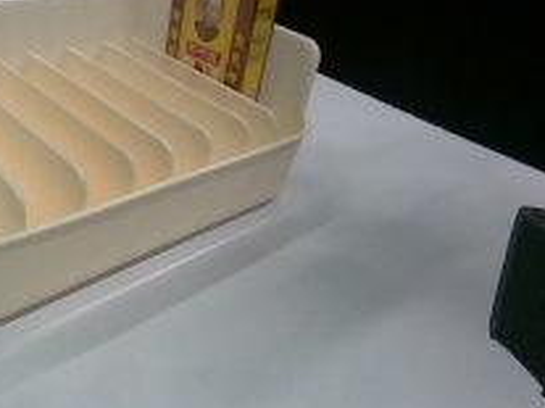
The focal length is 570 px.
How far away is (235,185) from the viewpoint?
301 mm

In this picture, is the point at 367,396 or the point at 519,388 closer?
the point at 367,396

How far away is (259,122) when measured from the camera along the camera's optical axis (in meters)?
0.321

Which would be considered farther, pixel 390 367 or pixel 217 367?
pixel 390 367

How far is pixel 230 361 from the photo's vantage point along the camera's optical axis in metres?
0.244

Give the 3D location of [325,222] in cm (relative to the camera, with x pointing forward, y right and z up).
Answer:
(35.1, 2.9, -1.1)

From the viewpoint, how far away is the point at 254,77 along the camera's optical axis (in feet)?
1.092

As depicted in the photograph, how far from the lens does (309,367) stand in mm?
254

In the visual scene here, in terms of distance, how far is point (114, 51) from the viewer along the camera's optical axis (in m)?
0.342

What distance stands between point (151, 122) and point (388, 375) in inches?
6.46

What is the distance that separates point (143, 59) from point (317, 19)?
0.728m

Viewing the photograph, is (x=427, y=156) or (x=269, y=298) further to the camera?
(x=427, y=156)

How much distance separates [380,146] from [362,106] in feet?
0.233

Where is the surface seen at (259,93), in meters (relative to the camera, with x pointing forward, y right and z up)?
(0.346, -0.009, 0.066)

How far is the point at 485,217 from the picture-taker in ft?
1.322

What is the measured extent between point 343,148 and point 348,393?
0.229m

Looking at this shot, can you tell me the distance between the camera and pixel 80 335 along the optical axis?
232 mm

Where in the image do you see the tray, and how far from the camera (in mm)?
(130,227), 249 mm
